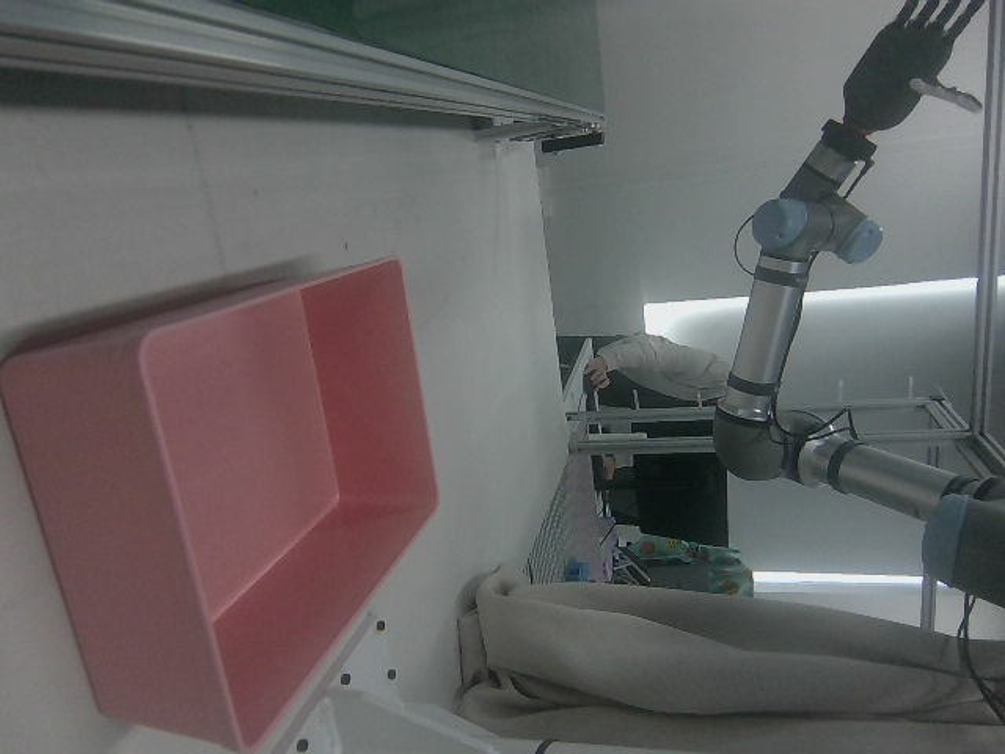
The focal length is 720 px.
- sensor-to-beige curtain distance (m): 0.936
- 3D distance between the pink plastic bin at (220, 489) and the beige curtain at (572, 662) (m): 0.575
